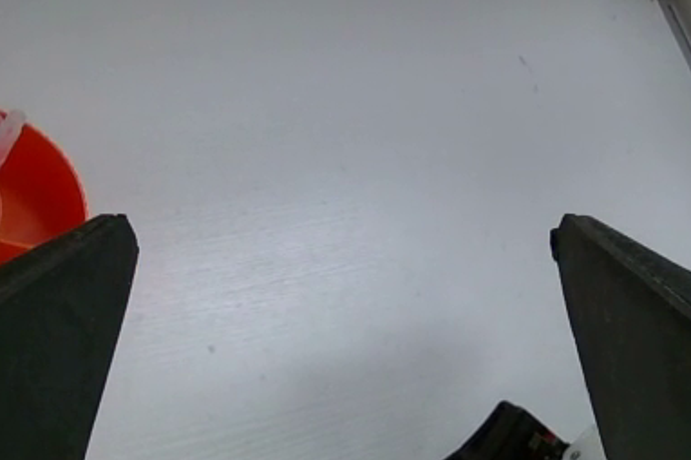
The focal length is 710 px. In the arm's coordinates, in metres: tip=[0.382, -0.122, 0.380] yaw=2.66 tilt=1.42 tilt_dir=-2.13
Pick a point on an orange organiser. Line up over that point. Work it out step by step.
Orange organiser: pixel (31, 203)
Going straight down, the gripper lands at: (123, 440)
Error right in the image: about -0.080 m
Error up in the image: about 0.124 m
Image right, in the arm's axes = (cos(yaw), sin(yaw)) = (cos(2.66), sin(2.66)) = (-0.886, 0.463)
Image up, in the arm's axes = (-sin(yaw), cos(yaw)) = (-0.463, -0.886)
Move = error right * image right + error up * image up = -0.080 * (-0.886, 0.463) + 0.124 * (-0.463, -0.886) = (0.013, -0.147) m
Target = tip + move = (0.382, -0.122) + (0.013, -0.147) = (0.395, -0.269) m
Length of the move = sqrt(0.013^2 + (-0.147)^2) = 0.148 m
Lined up to begin with (within 0.02 m)? 0.148 >= 0.02, so no
